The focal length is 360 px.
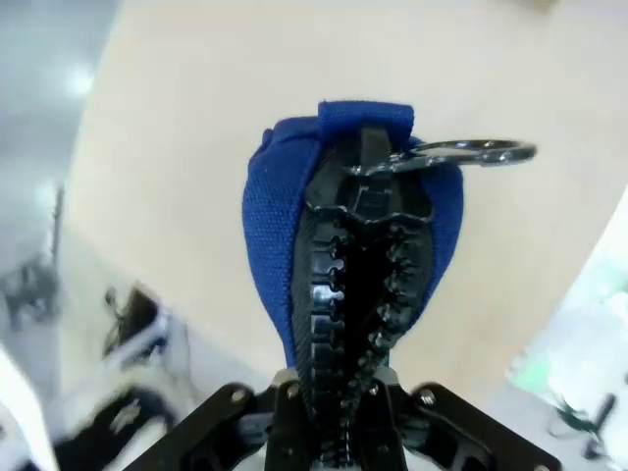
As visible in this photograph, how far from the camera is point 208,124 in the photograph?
343 millimetres

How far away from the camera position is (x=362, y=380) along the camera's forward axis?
0.308 feet

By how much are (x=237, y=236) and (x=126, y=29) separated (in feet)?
0.972

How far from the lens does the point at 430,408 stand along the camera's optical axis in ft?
0.309

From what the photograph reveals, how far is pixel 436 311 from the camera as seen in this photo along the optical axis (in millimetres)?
332

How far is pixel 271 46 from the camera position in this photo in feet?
1.003

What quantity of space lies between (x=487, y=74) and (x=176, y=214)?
350 millimetres

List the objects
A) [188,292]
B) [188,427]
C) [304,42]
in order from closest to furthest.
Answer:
1. [188,427]
2. [304,42]
3. [188,292]

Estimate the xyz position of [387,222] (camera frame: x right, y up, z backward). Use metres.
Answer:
(0.018, 0.005, -0.089)

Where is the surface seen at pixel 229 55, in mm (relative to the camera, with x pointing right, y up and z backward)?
(-86, 187, -318)

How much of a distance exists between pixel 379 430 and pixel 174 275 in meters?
0.367

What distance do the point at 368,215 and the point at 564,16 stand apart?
0.330m

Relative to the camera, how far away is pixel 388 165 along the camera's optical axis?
0.302 feet

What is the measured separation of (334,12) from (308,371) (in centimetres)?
31.3

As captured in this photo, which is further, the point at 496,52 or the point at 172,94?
the point at 172,94

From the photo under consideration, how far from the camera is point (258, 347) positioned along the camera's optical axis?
1.304 feet

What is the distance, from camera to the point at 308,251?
89 mm

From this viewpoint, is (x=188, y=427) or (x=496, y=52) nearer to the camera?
(x=188, y=427)

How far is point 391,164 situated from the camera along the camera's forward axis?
9.2 centimetres

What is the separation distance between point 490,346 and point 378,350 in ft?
0.967

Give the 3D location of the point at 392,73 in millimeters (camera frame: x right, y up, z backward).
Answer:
(69, 149, -286)

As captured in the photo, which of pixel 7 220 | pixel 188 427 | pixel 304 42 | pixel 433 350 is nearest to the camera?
pixel 188 427

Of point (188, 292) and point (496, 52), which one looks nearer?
point (496, 52)
